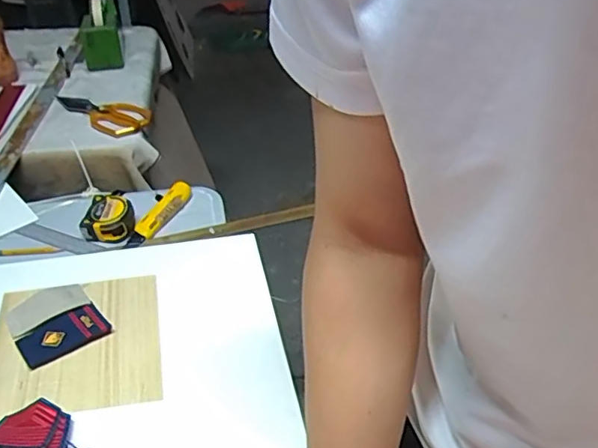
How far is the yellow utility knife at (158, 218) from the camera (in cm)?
84.0
